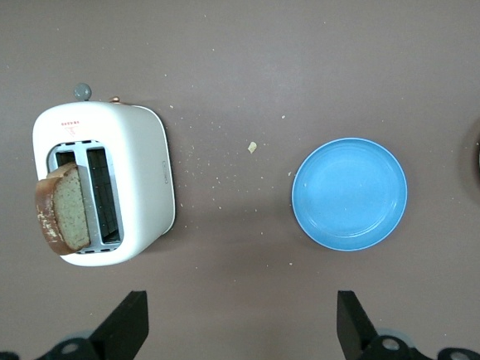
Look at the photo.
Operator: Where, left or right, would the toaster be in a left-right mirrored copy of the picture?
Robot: Right.
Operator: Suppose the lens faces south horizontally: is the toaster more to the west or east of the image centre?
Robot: East.
